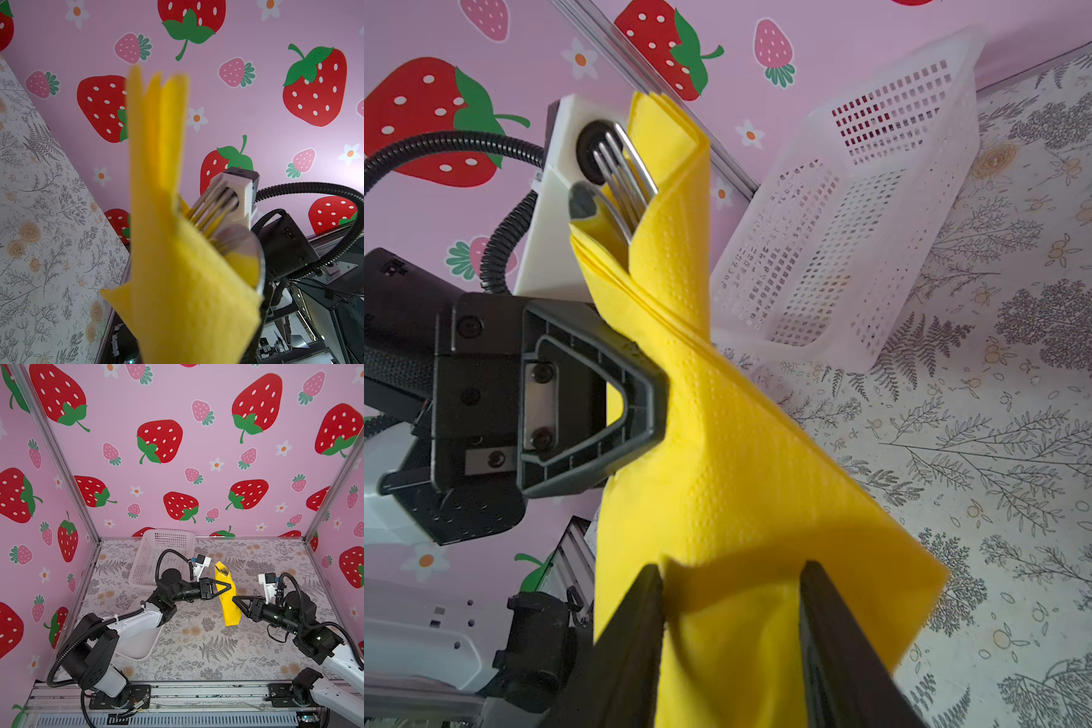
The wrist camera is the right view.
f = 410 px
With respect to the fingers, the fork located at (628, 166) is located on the left.
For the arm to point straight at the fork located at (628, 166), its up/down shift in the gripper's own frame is 0.079 m up.
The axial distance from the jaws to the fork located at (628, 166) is 0.077 m.
